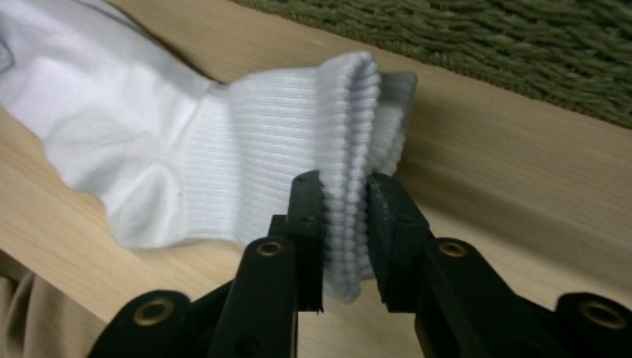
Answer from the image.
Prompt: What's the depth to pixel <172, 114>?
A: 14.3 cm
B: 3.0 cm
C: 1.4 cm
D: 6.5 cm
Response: A

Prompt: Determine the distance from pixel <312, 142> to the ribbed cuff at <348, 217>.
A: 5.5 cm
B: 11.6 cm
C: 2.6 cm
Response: C

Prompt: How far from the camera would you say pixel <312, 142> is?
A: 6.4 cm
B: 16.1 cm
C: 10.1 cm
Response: C

